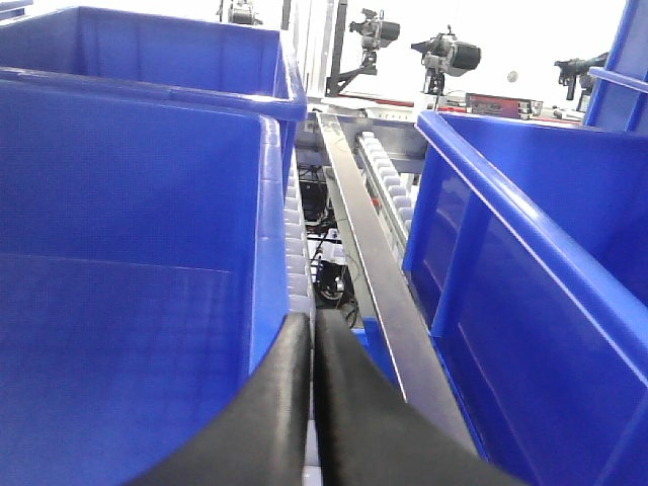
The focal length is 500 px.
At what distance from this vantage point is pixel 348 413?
0.245 feet

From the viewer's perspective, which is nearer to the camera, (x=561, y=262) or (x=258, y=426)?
(x=258, y=426)

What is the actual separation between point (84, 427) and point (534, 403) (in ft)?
0.889

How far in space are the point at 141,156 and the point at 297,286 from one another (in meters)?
0.194

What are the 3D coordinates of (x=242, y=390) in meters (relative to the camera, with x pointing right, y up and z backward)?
(-0.012, -0.028, -0.083)

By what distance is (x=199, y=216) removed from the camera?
0.448 m

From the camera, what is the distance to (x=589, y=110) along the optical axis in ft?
3.120

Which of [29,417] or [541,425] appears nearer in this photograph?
[541,425]

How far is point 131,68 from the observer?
82.6 centimetres

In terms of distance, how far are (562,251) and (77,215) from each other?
381 millimetres

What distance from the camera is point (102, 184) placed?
42.8 centimetres

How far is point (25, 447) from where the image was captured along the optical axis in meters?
0.294

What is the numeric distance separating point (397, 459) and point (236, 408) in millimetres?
27

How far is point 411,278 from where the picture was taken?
20.39 inches

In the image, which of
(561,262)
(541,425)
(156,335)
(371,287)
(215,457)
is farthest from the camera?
(371,287)

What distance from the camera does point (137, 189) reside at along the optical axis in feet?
1.419

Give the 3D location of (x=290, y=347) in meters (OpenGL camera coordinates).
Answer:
(-0.004, -0.024, -0.096)

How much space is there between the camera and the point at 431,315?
0.463 metres

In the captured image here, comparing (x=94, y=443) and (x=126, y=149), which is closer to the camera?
(x=94, y=443)

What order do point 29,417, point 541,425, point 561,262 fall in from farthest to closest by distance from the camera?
point 29,417 → point 541,425 → point 561,262

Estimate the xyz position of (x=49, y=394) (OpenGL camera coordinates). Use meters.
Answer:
(-0.173, -0.113, -0.330)

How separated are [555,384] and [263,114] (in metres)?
0.286

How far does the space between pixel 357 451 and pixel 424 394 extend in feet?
0.921
